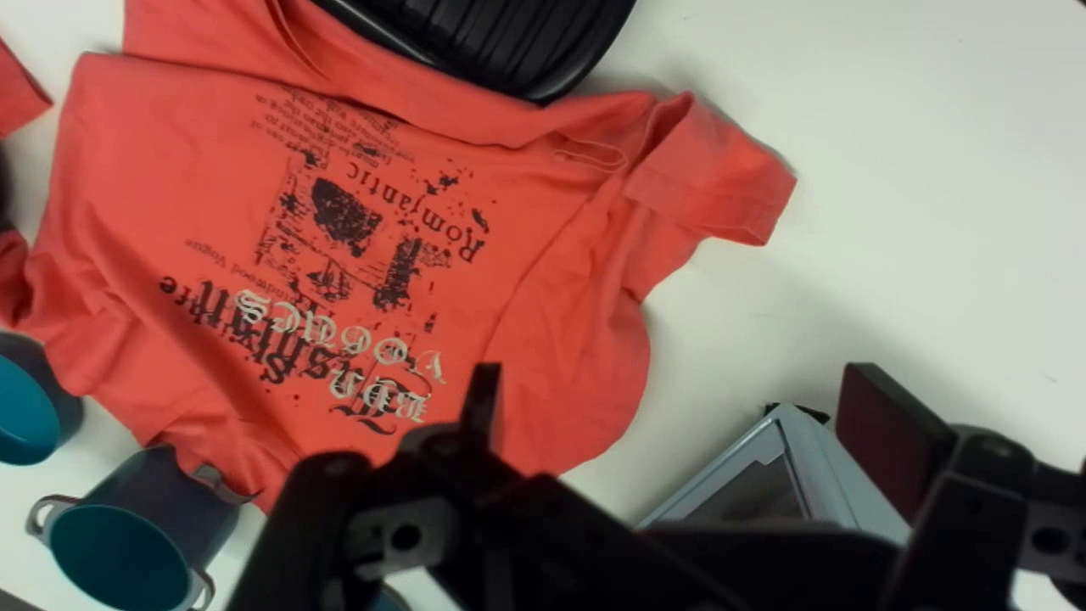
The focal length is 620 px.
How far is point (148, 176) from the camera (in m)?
0.420
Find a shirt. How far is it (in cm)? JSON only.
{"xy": [341, 227], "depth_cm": 42.2}
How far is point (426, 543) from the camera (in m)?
0.117
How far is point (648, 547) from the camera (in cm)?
8.2
